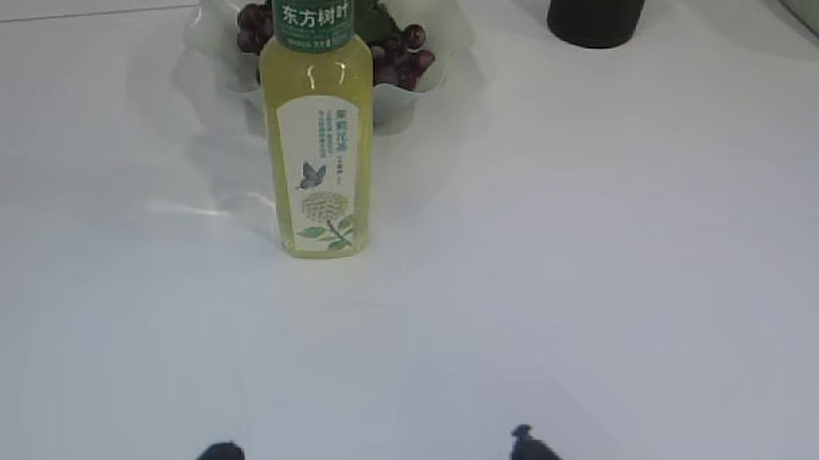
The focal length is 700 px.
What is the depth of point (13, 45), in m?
0.63
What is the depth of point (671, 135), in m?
0.56
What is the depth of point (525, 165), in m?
0.53
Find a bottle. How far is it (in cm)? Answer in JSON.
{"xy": [315, 65], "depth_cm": 36.2}
